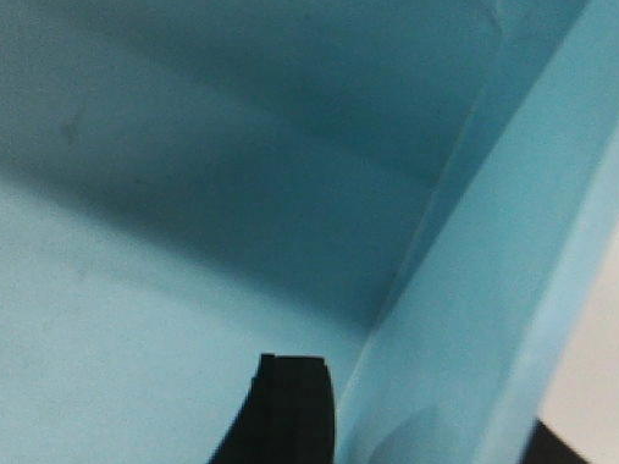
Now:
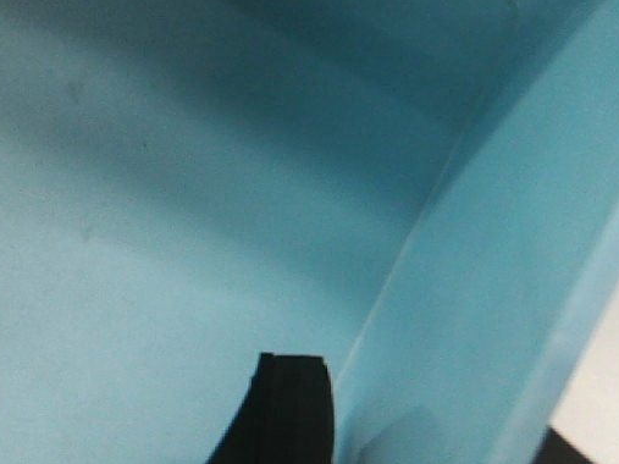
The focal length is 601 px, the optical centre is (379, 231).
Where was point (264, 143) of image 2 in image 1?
[221, 214]
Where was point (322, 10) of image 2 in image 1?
[274, 92]
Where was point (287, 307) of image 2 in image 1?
[240, 370]
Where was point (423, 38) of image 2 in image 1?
[365, 113]
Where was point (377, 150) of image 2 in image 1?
[328, 217]
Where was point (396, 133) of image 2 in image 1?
[345, 201]
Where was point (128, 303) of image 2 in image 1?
[90, 368]
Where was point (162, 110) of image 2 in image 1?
[129, 187]
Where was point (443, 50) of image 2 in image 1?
[384, 123]
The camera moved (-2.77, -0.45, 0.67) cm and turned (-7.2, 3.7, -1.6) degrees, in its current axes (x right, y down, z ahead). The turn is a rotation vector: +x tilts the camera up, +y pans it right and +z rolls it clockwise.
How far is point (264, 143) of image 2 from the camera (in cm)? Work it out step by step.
Same point in image 1: (221, 214)
Lens distortion: small
Without the rotation = (221, 214) rotated by (7.2, -3.7, 1.6) degrees = (178, 132)
Shift in x = 178 - 264 = -86 px
Pixels from centre = 178 - 379 = -201 px
Depth = (focal length * move right - pixels from centre * move ahead) / shift = (601 * (-2.77) - (-201) * 0.67) / (-86) = (-1664.77 - (-134.67)) / (-86) = -1530.1 / (-86) = 17.8 cm
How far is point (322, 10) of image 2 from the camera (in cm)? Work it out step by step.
Same point in image 1: (274, 92)
Lens distortion: small
Without the rotation = (274, 92) rotated by (7.2, -3.7, 1.6) degrees = (234, 3)
Shift in x = 234 - 322 = -88 px
Pixels from centre = 234 - 379 = -145 px
Depth = (focal length * move right - pixels from centre * move ahead) / shift = (601 * (-2.77) - (-145) * 0.67) / (-88) = (-1664.77 - (-97.15)) / (-88) = -1567.62 / (-88) = 17.8 cm
